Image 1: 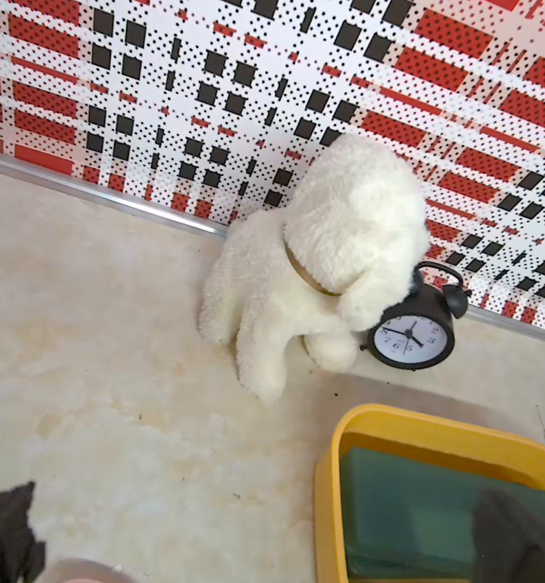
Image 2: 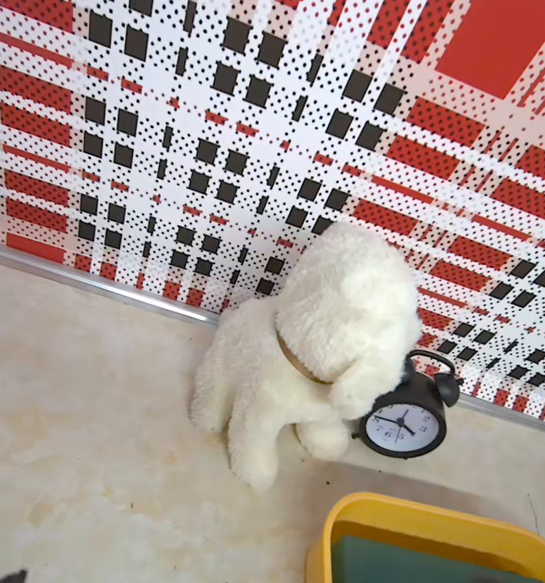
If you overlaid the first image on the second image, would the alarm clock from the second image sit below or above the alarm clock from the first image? Below
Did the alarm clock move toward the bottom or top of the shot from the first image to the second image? Bottom
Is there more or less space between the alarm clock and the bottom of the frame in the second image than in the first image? Less
